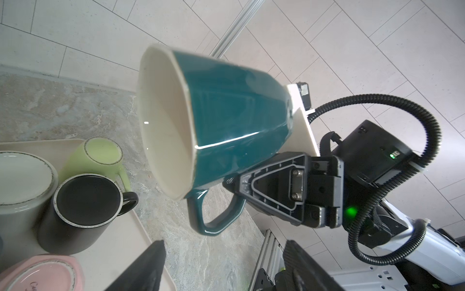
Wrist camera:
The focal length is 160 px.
(1) Which image half, right or left, should the arm drop a lid in so it is on the other side from the black mug?
Solution: right
(2) Suppose the image is mirrored across its horizontal midline. Is the black mug then left or right of centre?
Solution: left
